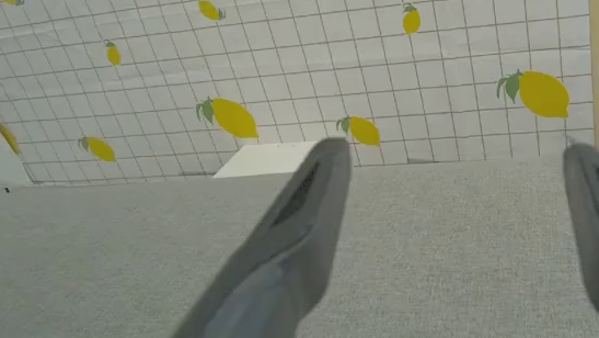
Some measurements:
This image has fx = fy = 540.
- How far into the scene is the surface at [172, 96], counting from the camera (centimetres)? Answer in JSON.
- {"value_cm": 111.8}
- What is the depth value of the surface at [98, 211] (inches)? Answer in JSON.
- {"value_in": 20.7}
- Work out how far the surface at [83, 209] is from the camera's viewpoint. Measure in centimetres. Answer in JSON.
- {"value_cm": 54.0}
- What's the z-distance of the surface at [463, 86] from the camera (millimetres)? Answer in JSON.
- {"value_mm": 869}
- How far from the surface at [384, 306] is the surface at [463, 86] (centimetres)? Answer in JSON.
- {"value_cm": 64.5}
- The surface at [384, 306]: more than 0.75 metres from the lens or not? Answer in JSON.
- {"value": false}
